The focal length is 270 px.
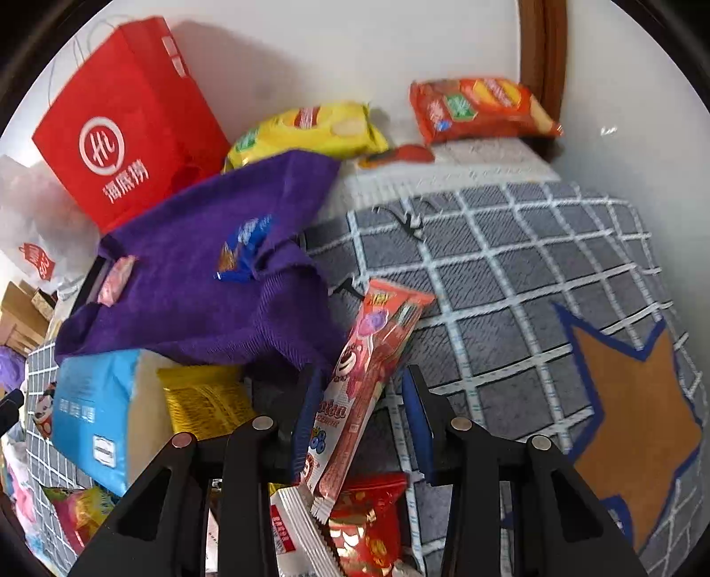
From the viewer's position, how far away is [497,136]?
0.858 ft

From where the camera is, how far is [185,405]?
3.47 inches

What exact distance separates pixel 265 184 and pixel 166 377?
215mm

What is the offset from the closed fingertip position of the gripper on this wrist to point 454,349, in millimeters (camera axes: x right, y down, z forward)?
(48, -12, 8)

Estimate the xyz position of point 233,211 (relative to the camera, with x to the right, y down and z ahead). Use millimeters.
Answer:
(-127, -91, 244)

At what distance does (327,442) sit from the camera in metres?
0.098

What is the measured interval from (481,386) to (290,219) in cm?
15.2

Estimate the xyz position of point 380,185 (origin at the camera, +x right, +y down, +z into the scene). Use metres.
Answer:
(0.018, -0.101, 0.224)

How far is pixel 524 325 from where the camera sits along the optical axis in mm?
135

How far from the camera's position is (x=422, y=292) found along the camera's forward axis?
157 mm

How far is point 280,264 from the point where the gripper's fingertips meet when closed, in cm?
7.3

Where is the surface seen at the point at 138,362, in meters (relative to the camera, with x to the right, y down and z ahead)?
(-0.116, 0.032, 0.106)

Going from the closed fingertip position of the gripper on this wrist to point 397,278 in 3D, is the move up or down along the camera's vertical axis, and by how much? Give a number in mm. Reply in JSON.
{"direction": "up", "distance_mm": 51}

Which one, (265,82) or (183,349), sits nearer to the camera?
(183,349)

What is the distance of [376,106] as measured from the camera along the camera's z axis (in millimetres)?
312

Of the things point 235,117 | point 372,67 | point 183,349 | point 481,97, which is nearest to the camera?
point 183,349

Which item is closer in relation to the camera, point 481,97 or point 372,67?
point 481,97

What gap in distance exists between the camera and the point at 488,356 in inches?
5.15

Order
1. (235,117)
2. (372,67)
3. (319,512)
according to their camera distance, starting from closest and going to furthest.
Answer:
1. (319,512)
2. (372,67)
3. (235,117)

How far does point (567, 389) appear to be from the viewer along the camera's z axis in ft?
0.359

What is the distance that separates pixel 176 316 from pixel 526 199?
0.991ft

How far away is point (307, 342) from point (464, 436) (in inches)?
3.37

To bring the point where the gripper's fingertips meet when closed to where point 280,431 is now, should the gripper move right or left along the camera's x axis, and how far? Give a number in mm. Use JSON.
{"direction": "left", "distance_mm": 25}

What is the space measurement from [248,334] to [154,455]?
88 mm

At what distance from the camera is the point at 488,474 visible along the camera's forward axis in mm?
53

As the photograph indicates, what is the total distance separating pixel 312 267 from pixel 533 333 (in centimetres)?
13.1

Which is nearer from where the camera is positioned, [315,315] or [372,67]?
[315,315]
